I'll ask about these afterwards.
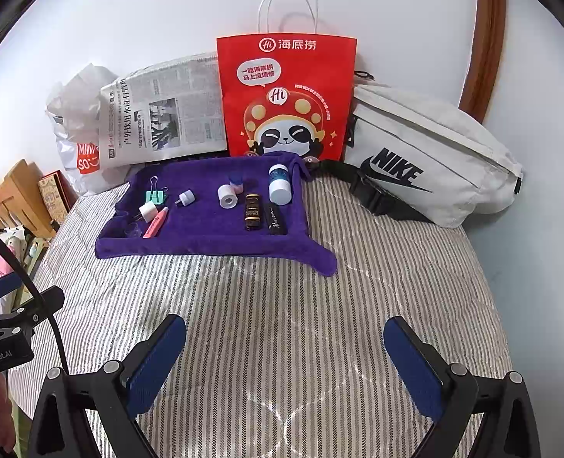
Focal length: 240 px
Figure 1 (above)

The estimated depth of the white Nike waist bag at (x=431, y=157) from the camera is 31.5 centimeters.
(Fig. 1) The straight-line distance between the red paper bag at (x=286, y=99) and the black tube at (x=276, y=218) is 21.6 centimeters.
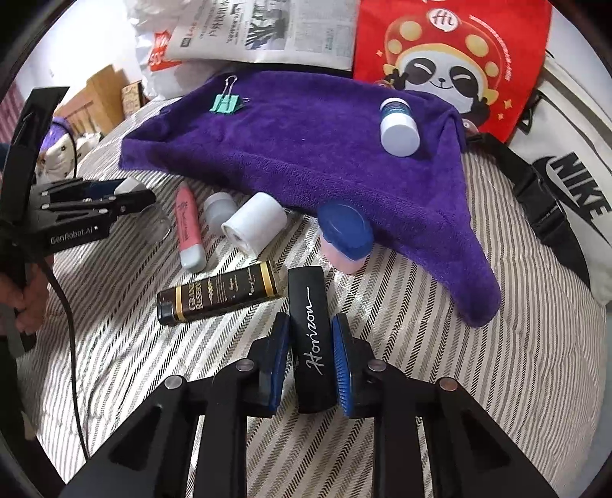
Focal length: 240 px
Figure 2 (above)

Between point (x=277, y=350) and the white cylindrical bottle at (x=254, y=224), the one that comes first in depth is point (x=277, y=350).
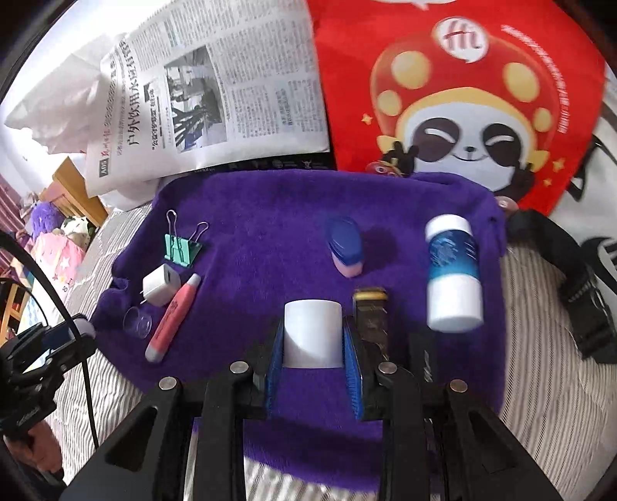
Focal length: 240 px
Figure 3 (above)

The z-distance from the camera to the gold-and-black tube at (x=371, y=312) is 14.6 centimeters.
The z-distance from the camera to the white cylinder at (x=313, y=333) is 10.2 centimeters.
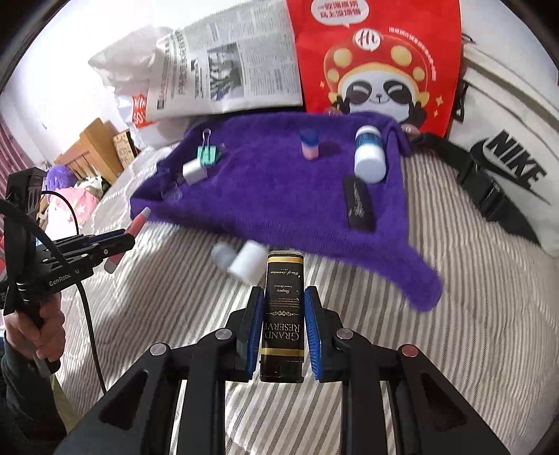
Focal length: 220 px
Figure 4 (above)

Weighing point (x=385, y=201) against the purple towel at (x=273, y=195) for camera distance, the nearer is point (x=385, y=201).
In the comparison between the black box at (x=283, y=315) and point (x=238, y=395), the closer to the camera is the black box at (x=283, y=315).
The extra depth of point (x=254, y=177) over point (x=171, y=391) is 21.3 centimeters.
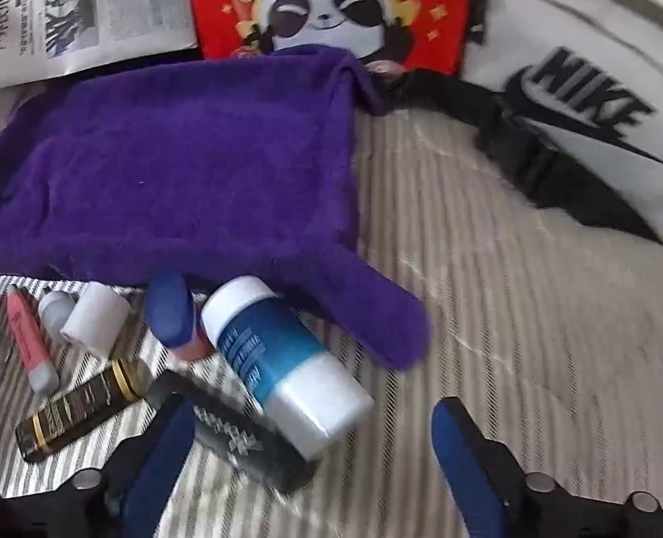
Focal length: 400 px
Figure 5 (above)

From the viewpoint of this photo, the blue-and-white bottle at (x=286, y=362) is 14.2 centimeters away.
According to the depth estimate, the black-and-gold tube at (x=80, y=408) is 15.3 centimeters from the camera.
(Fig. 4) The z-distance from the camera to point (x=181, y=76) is 26.9 centimeters.
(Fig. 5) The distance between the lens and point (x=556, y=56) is 21.9 centimeters.
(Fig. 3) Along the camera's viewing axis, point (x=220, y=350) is 15.9 centimeters out.
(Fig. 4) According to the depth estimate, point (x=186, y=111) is 28.9 centimeters from the camera.
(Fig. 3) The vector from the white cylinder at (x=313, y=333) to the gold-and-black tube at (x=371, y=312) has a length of 5.8 centimeters.
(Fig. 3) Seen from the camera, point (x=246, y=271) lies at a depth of 19.2 centimeters.
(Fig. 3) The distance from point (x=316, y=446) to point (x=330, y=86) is 24.8 centimeters.
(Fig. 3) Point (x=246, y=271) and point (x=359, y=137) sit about 14.4 centimeters from each other.
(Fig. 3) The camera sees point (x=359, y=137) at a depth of 17.1 centimeters.
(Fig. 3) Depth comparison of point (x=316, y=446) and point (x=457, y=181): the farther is point (x=457, y=181).
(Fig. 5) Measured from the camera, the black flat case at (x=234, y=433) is 14.9 centimeters away.
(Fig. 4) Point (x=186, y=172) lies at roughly 26.9 centimeters from the camera.
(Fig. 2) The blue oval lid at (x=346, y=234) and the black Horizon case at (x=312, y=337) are 5.4 centimeters apart.
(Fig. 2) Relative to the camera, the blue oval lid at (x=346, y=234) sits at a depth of 11.5 centimeters.
